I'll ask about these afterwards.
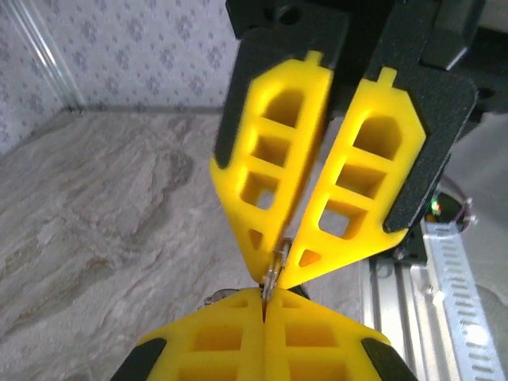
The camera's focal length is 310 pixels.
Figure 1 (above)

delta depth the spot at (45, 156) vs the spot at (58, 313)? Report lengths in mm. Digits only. 254
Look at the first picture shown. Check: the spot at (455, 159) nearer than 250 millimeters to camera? No.
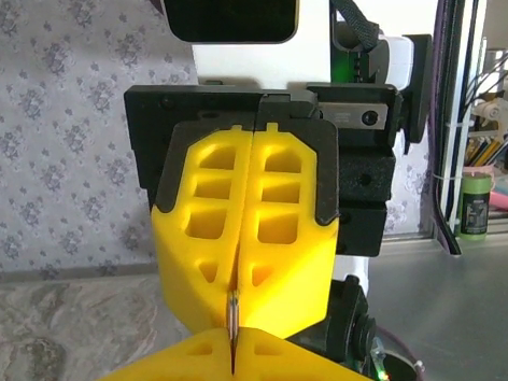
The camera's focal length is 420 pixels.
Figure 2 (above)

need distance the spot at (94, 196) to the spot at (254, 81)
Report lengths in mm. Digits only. 615
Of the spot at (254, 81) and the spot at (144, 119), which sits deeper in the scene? spot at (254, 81)
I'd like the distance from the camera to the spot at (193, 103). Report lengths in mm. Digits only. 151
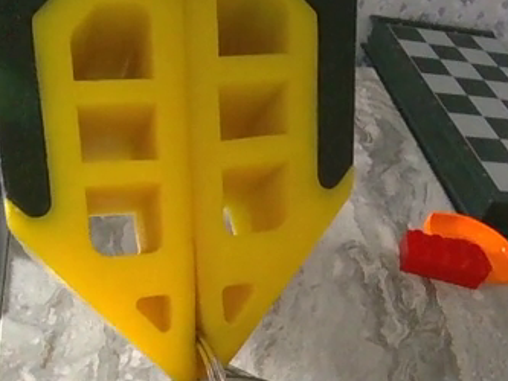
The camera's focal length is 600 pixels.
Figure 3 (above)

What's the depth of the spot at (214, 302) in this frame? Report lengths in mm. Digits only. 88
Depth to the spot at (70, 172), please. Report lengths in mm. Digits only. 78
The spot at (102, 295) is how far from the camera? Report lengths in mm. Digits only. 82
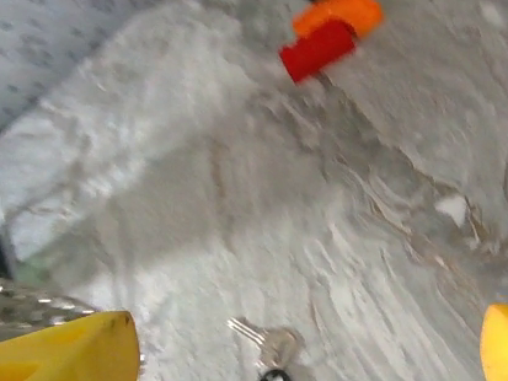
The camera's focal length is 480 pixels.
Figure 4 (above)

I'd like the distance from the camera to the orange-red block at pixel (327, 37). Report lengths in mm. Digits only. 414
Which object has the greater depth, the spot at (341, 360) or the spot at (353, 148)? spot at (353, 148)
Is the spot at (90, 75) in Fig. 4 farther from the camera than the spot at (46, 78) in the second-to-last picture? Yes.
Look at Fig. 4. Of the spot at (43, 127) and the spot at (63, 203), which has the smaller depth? spot at (63, 203)
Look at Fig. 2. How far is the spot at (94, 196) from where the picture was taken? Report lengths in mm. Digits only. 727
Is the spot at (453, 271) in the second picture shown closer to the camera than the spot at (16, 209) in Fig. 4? No.
